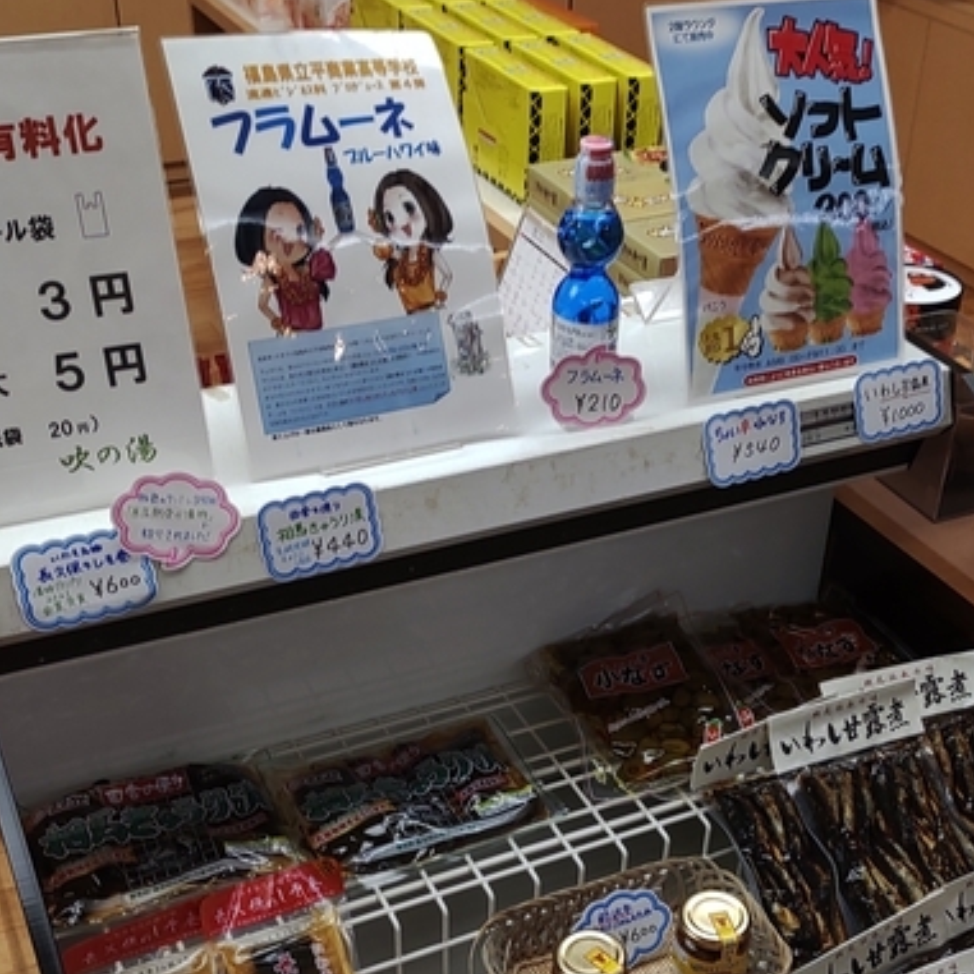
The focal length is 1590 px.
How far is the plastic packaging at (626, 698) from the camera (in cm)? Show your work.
Endpoints: (593, 628), (685, 778)
Actual size ≈ 15.9 cm
Size in pixels = sqrt((685 - 593)^2 + (778 - 628)^2) = 176 px
Depth = focal length * actual size / size in pixels = 1590 * 15.9 / 176 = 143.6 cm
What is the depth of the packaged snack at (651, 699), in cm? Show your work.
Endpoints: (595, 627), (686, 775)
Actual size ≈ 15.6 cm
Size in pixels = sqrt((686 - 595)^2 + (775 - 627)^2) = 174 px
Depth = focal length * actual size / size in pixels = 1590 * 15.6 / 174 = 142.6 cm
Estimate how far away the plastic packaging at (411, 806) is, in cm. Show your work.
Endpoints: (298, 831), (525, 773)
Actual size ≈ 19.8 cm
Size in pixels = sqrt((525 - 298)^2 + (831 - 773)^2) = 234 px
Depth = focal length * actual size / size in pixels = 1590 * 19.8 / 234 = 134.5 cm
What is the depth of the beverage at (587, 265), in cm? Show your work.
Endpoints: (596, 135), (583, 355)
Actual size ≈ 16.8 cm
Size in pixels = sqrt((596 - 583)^2 + (355 - 135)^2) = 220 px
Depth = focal length * actual size / size in pixels = 1590 * 16.8 / 220 = 121.4 cm
